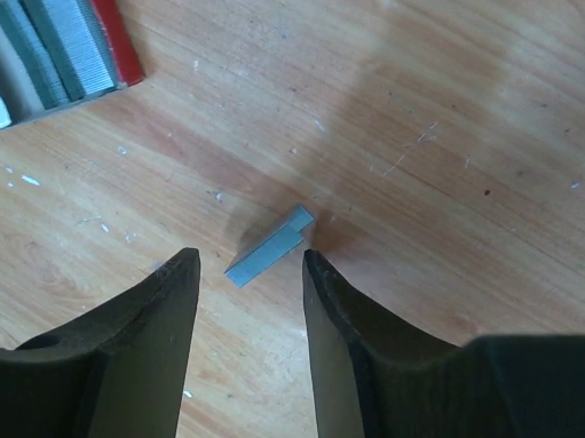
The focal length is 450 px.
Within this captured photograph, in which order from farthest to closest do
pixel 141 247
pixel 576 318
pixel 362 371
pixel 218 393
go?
1. pixel 218 393
2. pixel 141 247
3. pixel 576 318
4. pixel 362 371

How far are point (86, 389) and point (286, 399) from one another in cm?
15.7

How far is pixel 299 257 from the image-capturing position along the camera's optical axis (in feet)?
0.518

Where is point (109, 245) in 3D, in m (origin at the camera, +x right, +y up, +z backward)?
(-0.078, -0.011, -0.185)

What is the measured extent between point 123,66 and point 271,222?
69mm

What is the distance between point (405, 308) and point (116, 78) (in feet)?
0.397

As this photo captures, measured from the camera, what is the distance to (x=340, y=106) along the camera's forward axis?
0.413 feet

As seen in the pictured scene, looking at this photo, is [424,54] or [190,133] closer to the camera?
[424,54]

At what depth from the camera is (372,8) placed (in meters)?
0.111

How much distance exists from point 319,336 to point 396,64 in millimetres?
72

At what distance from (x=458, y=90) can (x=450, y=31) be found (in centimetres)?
1.5

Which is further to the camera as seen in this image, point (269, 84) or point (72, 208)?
point (72, 208)

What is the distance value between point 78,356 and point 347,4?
0.327ft

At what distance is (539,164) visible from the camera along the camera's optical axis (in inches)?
4.66

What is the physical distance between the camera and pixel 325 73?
12.2cm

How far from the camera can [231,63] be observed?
12.9cm

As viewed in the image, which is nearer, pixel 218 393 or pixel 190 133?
pixel 190 133

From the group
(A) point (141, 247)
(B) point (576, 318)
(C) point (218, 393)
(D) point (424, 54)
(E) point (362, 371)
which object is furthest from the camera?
(C) point (218, 393)

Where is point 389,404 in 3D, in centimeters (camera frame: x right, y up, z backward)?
(1.1, -2.2, -5.4)

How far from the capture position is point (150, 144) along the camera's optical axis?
0.500 feet

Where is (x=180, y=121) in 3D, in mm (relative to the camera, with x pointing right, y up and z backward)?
(-37, 32, -144)

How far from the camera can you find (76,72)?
13.6cm

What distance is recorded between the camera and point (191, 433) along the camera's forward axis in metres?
0.241
